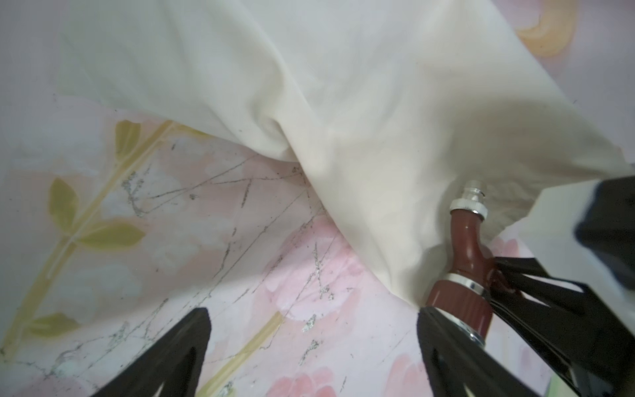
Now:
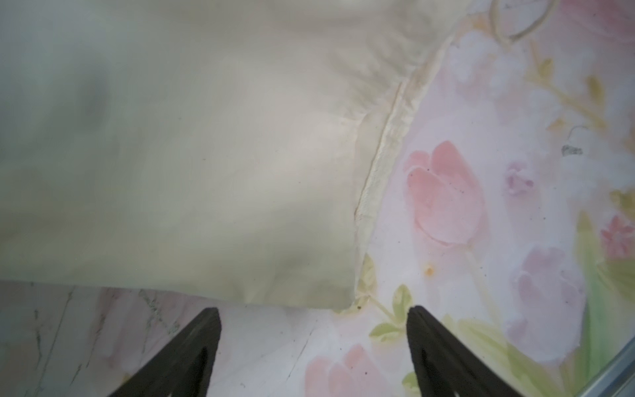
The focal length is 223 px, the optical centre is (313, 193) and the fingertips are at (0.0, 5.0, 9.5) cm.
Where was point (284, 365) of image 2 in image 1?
[383, 351]
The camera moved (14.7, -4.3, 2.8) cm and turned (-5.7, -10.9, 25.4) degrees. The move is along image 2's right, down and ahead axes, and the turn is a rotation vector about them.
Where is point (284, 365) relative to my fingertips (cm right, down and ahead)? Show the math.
Match in image 1: (383, 351)
Lens distortion: small
Corrected for the turn = (383, 351) rotated by (5.7, 10.9, -25.4) degrees = (488, 280)
Parallax in x = 488 − 284 = 204 px
Pixels from centre = 488 − 313 = 175 px
Depth = (focal length × move right − pixels from centre × move ahead) ÷ parallax = (223 × 14.7 − 175 × 2.8) ÷ 204 = (3278.1 − 490) ÷ 204 = 2788.1 ÷ 204 = 13.7 cm
Right of the camera ≈ -1.8 cm
Down from the camera ≈ 9.9 cm
From the fingertips = (right, down, depth) − fingertips = (-1.8, 9.9, 13.7) − (0.0, 5.0, 9.5) = (-1.8, 4.9, 4.2) cm
Between the fingers? no
